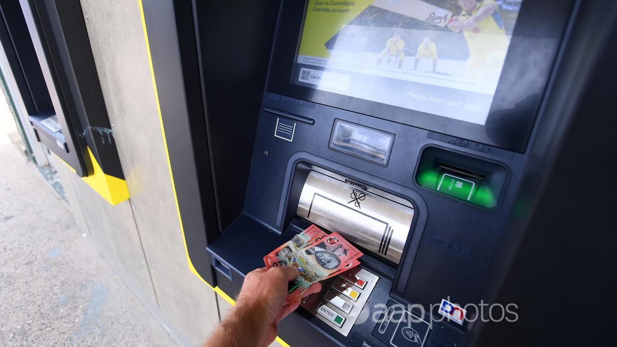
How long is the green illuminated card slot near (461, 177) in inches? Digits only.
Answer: 4.1
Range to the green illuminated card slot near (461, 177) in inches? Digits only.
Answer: 16.9
